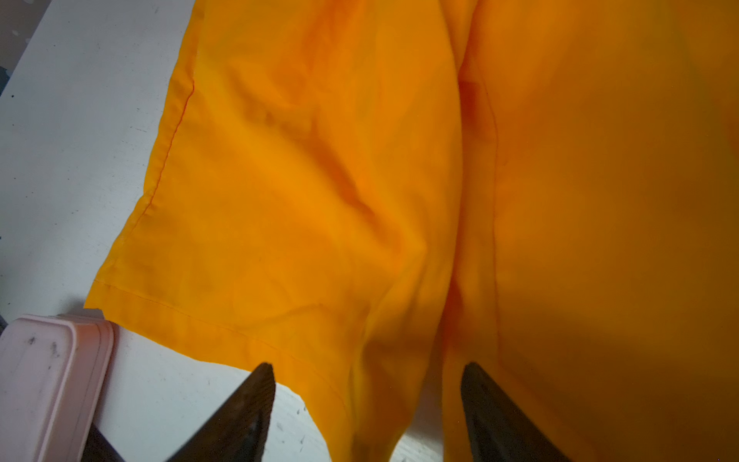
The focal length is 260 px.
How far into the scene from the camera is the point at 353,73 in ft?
0.504

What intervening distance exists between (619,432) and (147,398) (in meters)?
0.270

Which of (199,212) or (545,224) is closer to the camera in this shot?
(545,224)

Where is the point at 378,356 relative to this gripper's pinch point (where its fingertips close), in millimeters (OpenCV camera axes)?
(6, 3, 19)

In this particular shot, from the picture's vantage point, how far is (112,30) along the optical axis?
1.032ft

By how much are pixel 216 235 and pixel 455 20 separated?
182 millimetres

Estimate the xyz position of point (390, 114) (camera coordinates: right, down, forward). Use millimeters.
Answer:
(11, -52, 129)

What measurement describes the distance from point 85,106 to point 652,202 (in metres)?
0.495

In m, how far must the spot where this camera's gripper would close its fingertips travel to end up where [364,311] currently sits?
0.042

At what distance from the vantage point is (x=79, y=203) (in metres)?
0.258

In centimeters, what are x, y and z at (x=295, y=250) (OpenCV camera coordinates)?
(-4.3, 1.3, 15.3)

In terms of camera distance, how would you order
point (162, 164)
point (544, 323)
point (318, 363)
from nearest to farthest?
point (544, 323)
point (318, 363)
point (162, 164)

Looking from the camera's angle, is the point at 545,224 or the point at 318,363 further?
the point at 318,363

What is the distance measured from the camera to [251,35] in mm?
175

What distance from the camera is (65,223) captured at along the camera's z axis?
0.258 m

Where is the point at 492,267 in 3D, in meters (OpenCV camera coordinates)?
(0.059, 0.018, 0.123)

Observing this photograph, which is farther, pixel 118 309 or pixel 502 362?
pixel 118 309

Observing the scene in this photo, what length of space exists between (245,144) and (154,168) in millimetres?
109

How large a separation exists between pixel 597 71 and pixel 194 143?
256 mm

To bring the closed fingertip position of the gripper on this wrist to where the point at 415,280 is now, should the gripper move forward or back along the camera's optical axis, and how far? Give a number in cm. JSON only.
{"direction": "forward", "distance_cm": 2.2}

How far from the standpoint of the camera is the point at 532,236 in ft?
0.390

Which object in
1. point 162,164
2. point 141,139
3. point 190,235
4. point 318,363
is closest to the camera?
point 318,363

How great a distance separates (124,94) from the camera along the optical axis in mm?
275

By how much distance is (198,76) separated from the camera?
7.99 inches

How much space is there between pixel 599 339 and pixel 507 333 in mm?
35

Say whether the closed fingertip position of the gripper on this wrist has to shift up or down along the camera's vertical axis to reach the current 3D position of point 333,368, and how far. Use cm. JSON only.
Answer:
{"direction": "down", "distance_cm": 2.0}

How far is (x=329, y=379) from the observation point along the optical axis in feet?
0.453
